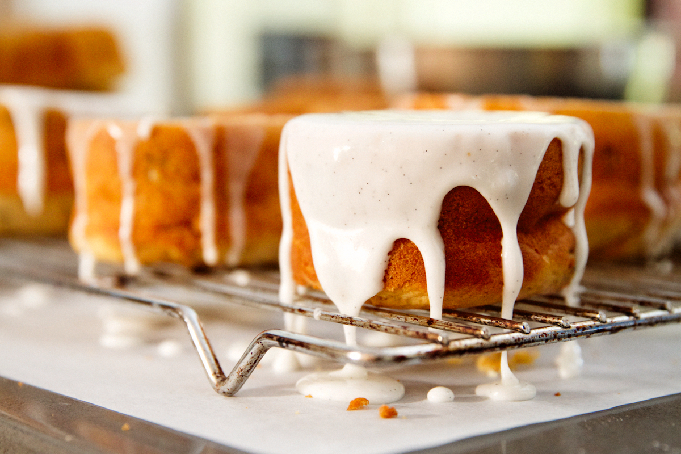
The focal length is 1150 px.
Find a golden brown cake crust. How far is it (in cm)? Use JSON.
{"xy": [470, 248], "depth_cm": 28.7}
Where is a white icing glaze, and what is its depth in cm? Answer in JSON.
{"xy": [410, 192], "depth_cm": 27.9}
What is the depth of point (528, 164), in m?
0.283
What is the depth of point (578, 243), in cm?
30.6
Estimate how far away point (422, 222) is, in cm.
28.1
